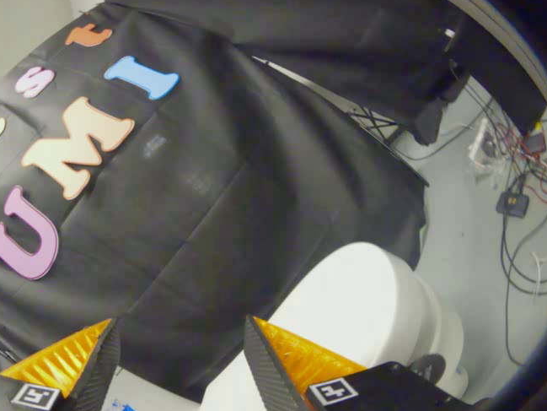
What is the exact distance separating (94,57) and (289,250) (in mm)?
1155

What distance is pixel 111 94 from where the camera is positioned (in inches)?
31.55

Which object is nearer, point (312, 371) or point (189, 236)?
point (312, 371)

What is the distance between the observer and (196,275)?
76.5cm

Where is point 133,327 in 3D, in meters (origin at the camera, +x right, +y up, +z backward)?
(-0.393, -0.425, -0.675)

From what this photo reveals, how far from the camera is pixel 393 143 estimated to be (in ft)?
3.993

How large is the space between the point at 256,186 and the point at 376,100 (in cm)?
71.1

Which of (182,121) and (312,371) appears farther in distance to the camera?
(182,121)

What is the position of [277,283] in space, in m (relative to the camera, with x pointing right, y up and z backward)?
(0.023, -0.272, -0.832)

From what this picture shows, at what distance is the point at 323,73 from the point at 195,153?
0.664 metres

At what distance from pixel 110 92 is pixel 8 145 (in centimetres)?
46.4

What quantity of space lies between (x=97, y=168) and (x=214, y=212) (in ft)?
1.348

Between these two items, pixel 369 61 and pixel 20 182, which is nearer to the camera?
pixel 20 182

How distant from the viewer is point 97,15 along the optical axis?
2.850ft

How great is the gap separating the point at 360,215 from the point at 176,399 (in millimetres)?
807

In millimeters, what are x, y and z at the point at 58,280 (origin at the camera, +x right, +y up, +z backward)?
(-632, -268, -620)

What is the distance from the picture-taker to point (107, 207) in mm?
723

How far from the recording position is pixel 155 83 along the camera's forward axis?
0.843 metres

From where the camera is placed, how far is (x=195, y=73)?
894 mm

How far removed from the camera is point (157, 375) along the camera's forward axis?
0.650 metres

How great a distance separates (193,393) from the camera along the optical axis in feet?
2.181
